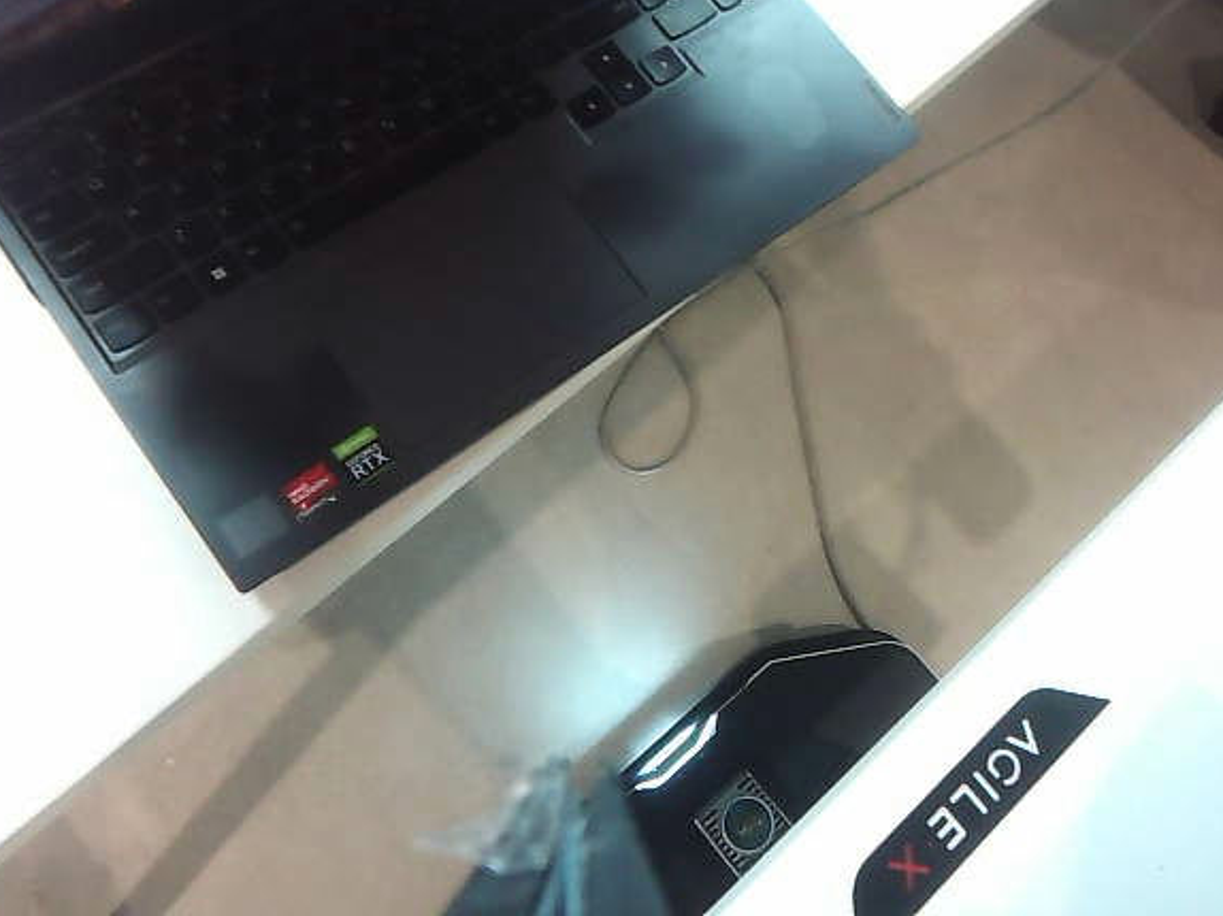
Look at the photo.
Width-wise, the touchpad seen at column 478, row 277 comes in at 118 millimeters.
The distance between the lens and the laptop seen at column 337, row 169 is 410 millimeters.
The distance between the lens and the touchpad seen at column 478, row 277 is 404 millimeters.
